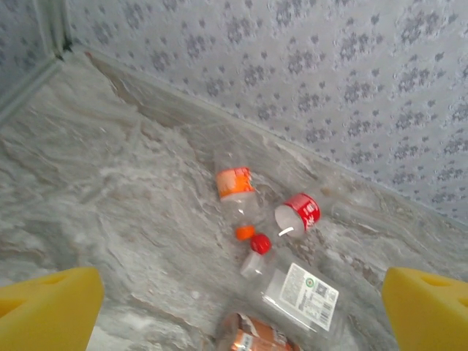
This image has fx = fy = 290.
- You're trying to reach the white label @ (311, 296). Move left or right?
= right
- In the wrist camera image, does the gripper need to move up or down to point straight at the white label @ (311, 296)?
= down
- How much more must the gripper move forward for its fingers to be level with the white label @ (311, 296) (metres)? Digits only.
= 0.228
